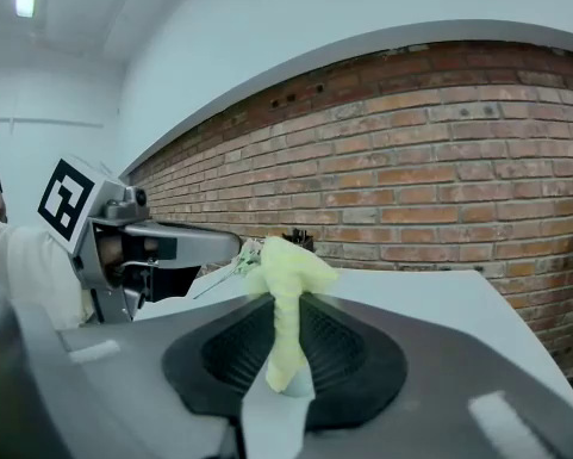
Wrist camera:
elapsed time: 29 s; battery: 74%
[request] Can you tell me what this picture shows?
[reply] A gripper holds a soft, pale yellow item above a white table, with a second gripper bearing a black-and-white square marker on the left and a brick wall behind.
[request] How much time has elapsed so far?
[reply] So far, 29 seconds have elapsed.
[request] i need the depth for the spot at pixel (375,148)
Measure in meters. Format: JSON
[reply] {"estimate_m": 0.494}
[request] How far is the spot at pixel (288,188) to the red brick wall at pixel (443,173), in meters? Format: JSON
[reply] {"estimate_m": 0.526}
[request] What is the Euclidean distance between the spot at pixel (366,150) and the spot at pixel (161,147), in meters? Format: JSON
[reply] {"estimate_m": 1.380}
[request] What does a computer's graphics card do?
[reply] It processes and renders the images that appear on the screen.
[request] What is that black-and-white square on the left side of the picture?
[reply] It is a printed square marker, like the ones cameras use for tracking, attached to a gripper.
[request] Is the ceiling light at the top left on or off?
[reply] It's on.
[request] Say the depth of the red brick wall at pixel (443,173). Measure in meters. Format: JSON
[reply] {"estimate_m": 0.410}
